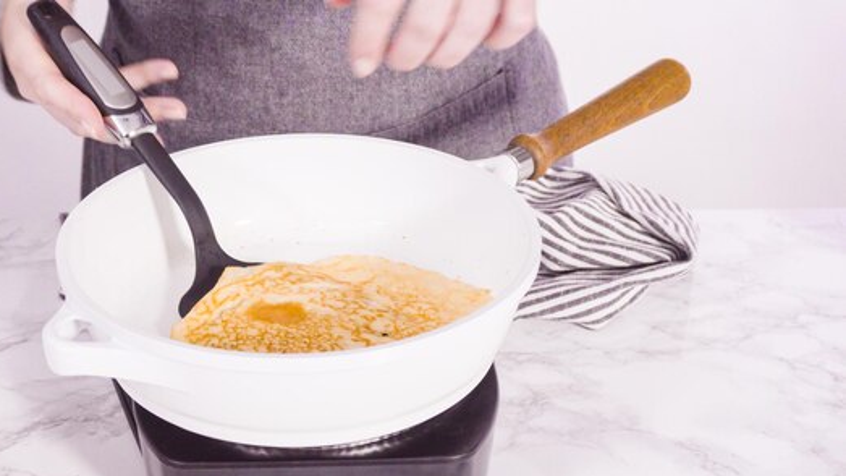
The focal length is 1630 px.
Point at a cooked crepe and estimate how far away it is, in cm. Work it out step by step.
Location: (324, 305)
Opposite edges: (172, 331), (489, 295)
Span in pixels = √((489 - 172)² + (331 - 295)²) = 319 px
Physical span ≈ 18.6 cm
Distance from the camera = focal length · physical span / span in pixels = 1630 · 18.6 / 319 = 95.0 cm
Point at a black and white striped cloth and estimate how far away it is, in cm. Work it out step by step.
Location: (602, 246)
Opposite edges: (520, 303), (688, 214)
Span in pixels = √((688 - 520)² + (303 - 214)²) = 190 px
Physical span ≈ 13.1 cm
Distance from the camera = focal length · physical span / span in pixels = 1630 · 13.1 / 190 = 112.4 cm
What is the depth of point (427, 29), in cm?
92.0
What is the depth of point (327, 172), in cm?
105.3
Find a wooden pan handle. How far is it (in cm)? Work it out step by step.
Location: (607, 114)
Opposite edges: (531, 154), (686, 72)
Span in pixels = √((686 - 531)² + (154 - 72)²) = 175 px
Physical span ≈ 11.2 cm
Distance from the camera = focal length · physical span / span in pixels = 1630 · 11.2 / 175 = 104.3 cm
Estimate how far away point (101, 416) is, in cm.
102.3
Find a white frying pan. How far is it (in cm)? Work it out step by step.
Location: (311, 225)
Opposite edges: (49, 352), (685, 89)
Span in pixels = √((685 - 49)² + (352 - 89)²) = 688 px
Physical span ≈ 41.7 cm
Distance from the camera = focal length · physical span / span in pixels = 1630 · 41.7 / 688 = 98.8 cm
